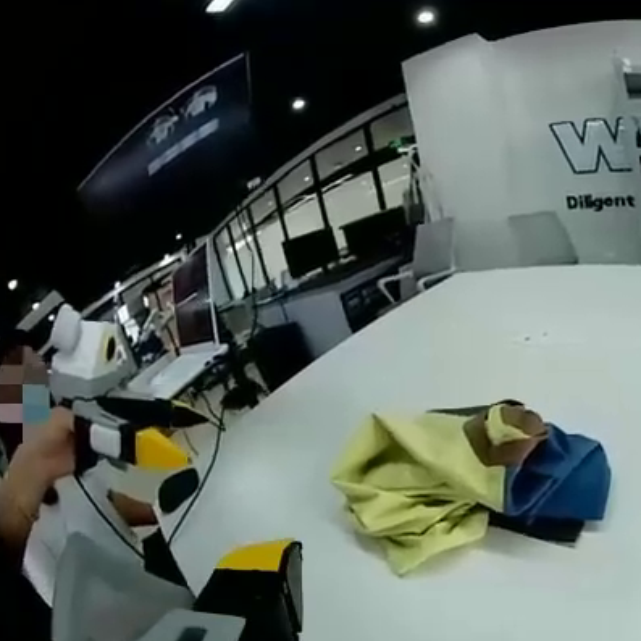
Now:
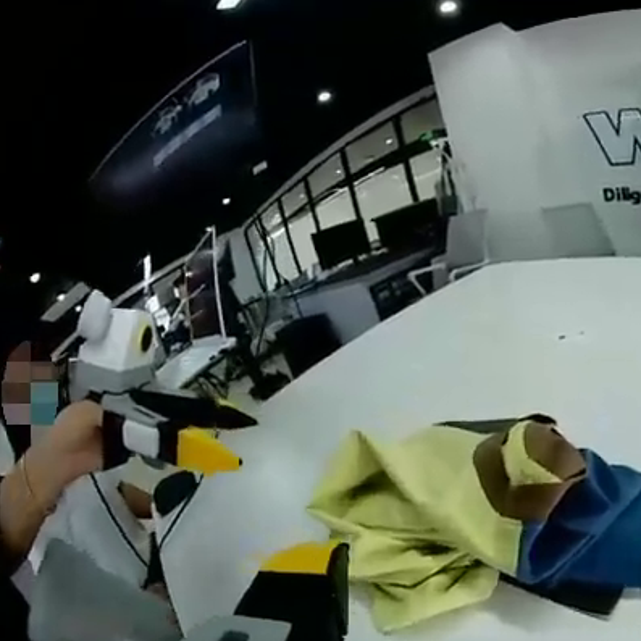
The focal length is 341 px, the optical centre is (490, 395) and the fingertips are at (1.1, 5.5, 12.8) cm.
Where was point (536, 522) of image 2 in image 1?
[514, 466]
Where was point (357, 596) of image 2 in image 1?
[373, 551]
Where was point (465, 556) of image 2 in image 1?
[461, 506]
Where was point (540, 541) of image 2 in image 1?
[518, 480]
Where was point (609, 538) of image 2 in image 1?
[569, 483]
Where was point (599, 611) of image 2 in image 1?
[567, 539]
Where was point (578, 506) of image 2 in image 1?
[543, 456]
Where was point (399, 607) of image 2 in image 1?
[411, 552]
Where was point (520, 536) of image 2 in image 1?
[504, 479]
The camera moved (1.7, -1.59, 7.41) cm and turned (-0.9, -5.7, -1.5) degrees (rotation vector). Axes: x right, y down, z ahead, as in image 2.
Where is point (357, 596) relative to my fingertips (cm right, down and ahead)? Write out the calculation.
Same point in image 1: (373, 551)
Lens distortion: too large to triangulate
Depth ≈ 20.2 cm
Right of the camera ≈ -9.7 cm
Down from the camera ≈ 14.6 cm
From the fingertips = (right, down, depth) - fingertips = (-9.7, 14.6, 20.2) - (1.1, 5.5, 12.8) = (-10.8, 9.1, 7.4) cm
Between the fingers? no
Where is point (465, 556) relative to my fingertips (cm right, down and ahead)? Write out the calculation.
Same point in image 1: (461, 506)
Lens distortion: too large to triangulate
Depth ≈ 20.3 cm
Right of the camera ≈ -1.6 cm
Down from the camera ≈ 10.4 cm
From the fingertips = (right, down, depth) - fingertips = (-1.6, 10.4, 20.3) - (1.1, 5.5, 12.8) = (-2.7, 4.9, 7.5) cm
Between the fingers? no
